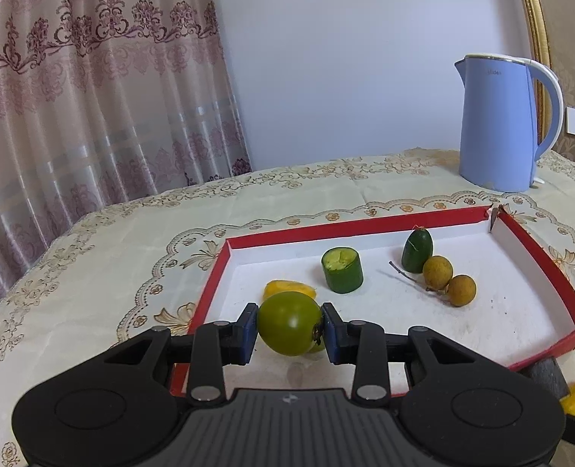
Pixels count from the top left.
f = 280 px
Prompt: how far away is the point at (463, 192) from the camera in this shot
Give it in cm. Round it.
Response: I'd estimate 38 centimeters.

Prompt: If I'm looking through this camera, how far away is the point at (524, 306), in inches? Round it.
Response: Its depth is about 7 inches.

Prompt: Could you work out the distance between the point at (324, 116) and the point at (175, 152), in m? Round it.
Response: The distance is about 0.62 meters.

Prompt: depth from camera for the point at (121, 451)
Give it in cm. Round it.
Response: About 4 centimeters from the camera.

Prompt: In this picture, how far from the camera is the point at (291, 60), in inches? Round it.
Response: It's 40 inches away.

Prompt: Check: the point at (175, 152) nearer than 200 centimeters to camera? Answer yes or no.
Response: Yes

